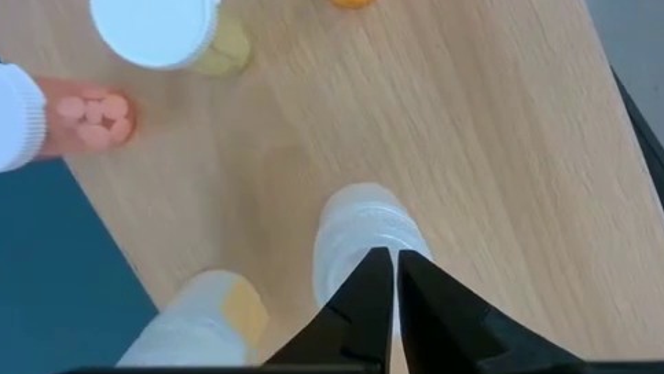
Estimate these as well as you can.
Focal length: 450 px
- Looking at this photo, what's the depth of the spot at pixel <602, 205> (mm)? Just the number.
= 170
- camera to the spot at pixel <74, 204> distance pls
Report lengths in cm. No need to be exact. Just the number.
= 20
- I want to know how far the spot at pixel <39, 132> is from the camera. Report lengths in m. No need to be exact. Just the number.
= 0.11
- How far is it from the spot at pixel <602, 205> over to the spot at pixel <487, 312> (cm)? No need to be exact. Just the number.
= 13
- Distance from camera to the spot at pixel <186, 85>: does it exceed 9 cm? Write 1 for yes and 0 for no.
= 1
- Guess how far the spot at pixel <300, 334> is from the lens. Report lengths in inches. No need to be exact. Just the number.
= 3
